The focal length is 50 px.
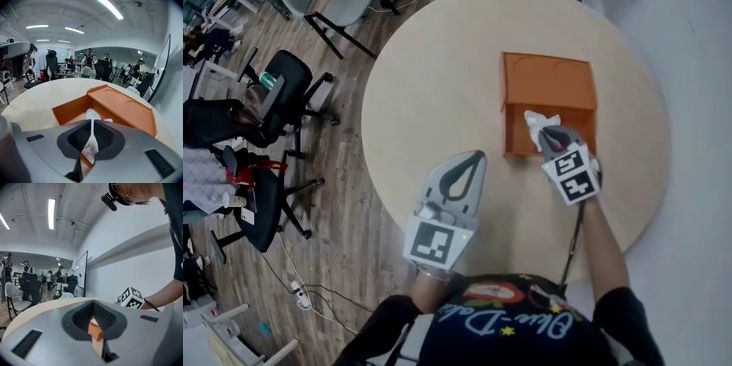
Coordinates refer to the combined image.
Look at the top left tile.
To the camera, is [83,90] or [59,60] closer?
[83,90]

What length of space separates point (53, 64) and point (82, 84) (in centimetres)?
124.2

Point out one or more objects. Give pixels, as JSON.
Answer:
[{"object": "box", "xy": [70, 107]}]

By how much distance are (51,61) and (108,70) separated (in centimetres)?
140.7

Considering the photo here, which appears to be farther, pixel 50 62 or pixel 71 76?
pixel 71 76

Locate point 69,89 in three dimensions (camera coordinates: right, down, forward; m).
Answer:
(-0.146, -0.016, 0.345)

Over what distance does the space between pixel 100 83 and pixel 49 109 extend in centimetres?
45.0

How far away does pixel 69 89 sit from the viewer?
1.123 feet

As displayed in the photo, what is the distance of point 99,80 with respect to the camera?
0.569m

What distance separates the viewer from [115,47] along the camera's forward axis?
2480 millimetres

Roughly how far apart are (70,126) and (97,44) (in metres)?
4.617

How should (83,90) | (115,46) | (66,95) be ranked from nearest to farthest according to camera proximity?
(66,95) → (83,90) → (115,46)

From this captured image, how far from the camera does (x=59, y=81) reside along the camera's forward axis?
40.4cm

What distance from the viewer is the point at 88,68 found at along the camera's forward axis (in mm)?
1544

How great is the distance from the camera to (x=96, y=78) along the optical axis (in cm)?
161.1

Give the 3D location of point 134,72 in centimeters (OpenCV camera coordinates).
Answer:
(181.1, -80.5, 184.7)

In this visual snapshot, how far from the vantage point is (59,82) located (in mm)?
396

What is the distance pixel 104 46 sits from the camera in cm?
284.3
